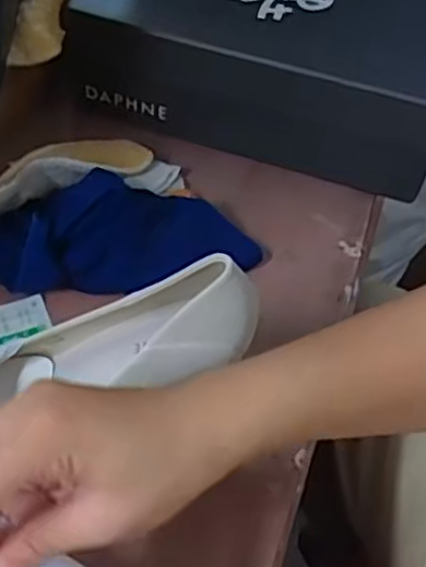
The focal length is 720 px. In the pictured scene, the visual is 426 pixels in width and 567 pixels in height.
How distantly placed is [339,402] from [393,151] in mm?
284

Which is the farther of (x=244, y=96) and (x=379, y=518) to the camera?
(x=379, y=518)

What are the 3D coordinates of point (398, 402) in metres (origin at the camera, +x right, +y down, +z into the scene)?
(0.081, 0.053, 0.323)

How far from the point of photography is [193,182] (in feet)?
1.878

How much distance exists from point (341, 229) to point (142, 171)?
0.157 meters

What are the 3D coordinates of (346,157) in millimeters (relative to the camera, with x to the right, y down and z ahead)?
(99, -94, 560)

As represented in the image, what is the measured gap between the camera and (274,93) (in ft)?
1.750

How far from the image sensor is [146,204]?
0.531 metres

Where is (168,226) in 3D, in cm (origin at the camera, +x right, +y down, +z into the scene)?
(-3.3, -4.1, 52.8)

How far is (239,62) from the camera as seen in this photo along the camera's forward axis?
53.0 cm

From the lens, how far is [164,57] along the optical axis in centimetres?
53.6

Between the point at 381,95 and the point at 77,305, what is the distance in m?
0.254

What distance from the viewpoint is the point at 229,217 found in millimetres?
547

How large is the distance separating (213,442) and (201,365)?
82 mm

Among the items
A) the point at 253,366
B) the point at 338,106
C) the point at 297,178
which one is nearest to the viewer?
the point at 253,366

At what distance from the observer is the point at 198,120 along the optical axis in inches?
22.85

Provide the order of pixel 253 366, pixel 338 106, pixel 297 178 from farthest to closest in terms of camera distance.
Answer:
pixel 297 178 > pixel 338 106 > pixel 253 366

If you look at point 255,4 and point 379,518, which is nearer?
point 255,4

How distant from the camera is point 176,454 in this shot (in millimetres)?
281

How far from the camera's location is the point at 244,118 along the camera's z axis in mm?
557

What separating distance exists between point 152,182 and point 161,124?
0.220ft

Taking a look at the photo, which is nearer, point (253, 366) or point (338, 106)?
point (253, 366)

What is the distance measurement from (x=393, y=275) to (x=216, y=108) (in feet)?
1.605
